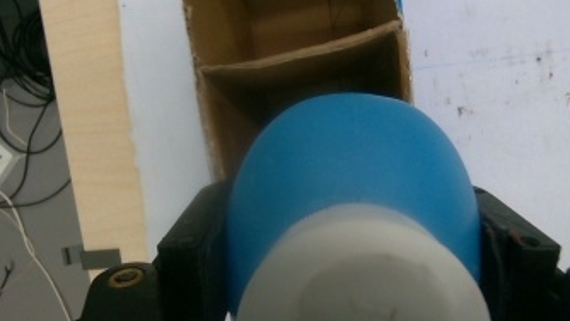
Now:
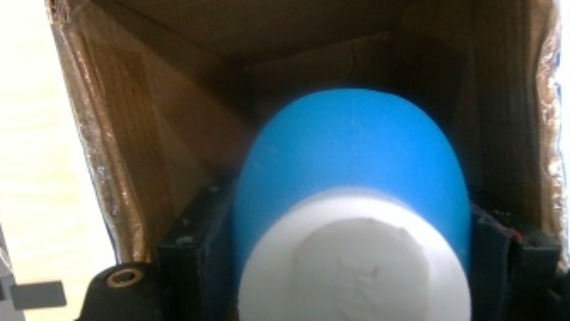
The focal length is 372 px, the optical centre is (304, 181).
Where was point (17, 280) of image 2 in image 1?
[85, 247]
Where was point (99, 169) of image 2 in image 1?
[210, 158]
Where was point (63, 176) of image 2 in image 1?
[127, 169]
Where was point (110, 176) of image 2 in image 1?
[214, 161]
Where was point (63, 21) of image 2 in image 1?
[201, 92]
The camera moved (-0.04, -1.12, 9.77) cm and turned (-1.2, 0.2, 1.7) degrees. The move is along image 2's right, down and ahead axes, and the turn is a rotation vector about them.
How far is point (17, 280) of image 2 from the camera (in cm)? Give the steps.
Same point in image 1: (85, 247)
Lens distortion: small
With the camera's turn undone = (85, 247) rotated by (1.2, -0.2, -1.7) degrees = (86, 246)
Shift in x = 86 - 17 = 69 px
Pixels from centre = 86 - 304 = -218 px
Depth = (focal length × move right - pixels from centre × move ahead) / shift = (372 × (-0.04) - (-218) × 9.77) / 69 = (-14.88 - (-2129.86)) / 69 = 2114.98 / 69 = 30.7 cm
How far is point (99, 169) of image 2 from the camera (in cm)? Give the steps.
Same point in image 1: (210, 158)
Lens distortion: small
With the camera's turn undone = (210, 158) rotated by (1.2, -0.2, -1.7) degrees = (208, 153)
Shift in x = 208 - 99 = 109 px
Pixels from centre = 208 - 304 = -96 px
Depth = (focal length × move right - pixels from centre × move ahead) / shift = (372 × (-0.04) - (-96) × 9.77) / 109 = (-14.88 - (-937.92)) / 109 = 923.04 / 109 = 8.5 cm
